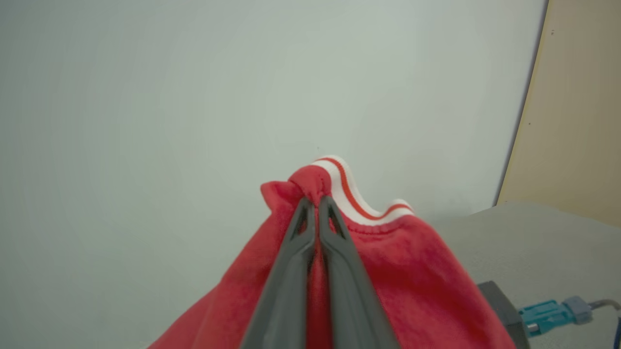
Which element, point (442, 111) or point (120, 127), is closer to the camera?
point (120, 127)

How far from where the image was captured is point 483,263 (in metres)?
0.581

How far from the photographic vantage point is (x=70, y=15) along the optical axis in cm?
39.4

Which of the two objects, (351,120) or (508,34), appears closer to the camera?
(351,120)

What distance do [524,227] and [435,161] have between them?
16.37 inches

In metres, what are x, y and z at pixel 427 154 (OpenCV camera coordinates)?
(0.501, -0.131, 1.013)

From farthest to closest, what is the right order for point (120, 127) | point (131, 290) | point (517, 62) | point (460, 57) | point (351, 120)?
1. point (517, 62)
2. point (460, 57)
3. point (351, 120)
4. point (131, 290)
5. point (120, 127)

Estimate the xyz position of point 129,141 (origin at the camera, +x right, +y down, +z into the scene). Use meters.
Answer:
(-0.392, -0.093, 0.495)

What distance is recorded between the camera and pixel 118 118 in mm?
475

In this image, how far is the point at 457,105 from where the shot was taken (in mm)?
1014

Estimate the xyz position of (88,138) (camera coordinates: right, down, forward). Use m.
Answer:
(-0.452, -0.095, 0.457)

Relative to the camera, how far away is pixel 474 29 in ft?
3.032

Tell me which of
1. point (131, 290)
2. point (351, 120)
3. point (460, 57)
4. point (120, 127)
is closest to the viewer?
point (120, 127)

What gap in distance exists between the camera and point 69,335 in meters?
0.519

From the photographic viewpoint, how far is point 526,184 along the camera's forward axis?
1.142m

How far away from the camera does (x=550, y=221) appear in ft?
2.544

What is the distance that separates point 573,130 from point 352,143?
99.4 centimetres

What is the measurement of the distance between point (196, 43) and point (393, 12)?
60.9 centimetres

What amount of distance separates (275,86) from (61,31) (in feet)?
1.406

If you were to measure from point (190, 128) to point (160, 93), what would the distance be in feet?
0.301

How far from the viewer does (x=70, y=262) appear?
490 millimetres

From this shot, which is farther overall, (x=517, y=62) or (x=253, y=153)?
(x=517, y=62)

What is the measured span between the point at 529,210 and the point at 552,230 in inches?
7.83
